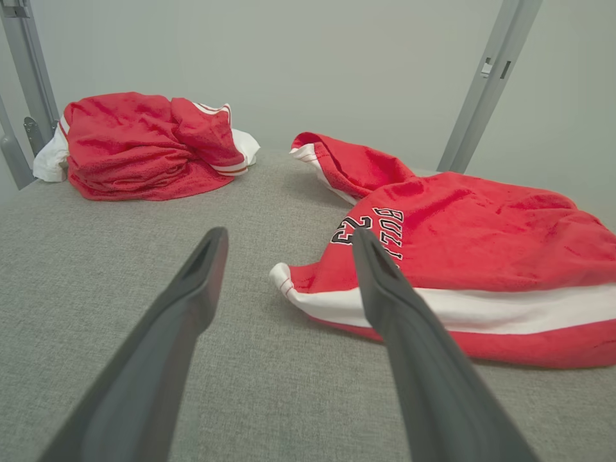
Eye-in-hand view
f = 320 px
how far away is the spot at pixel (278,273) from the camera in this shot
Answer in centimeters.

Estimated at 19.9 cm.

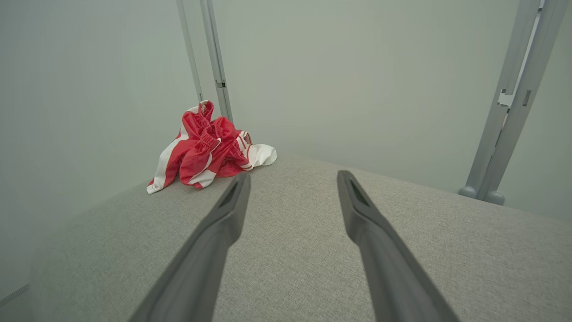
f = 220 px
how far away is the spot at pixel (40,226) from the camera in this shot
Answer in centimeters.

Estimated at 57.6 cm.

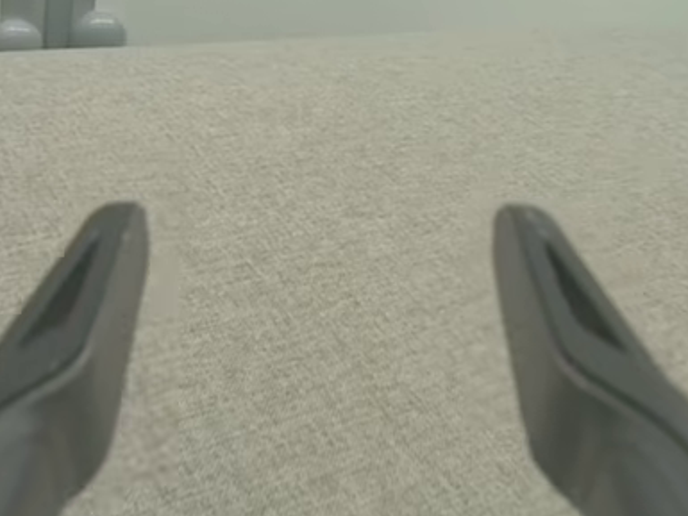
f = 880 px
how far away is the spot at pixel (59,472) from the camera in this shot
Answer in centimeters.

Estimated at 7.8 cm.

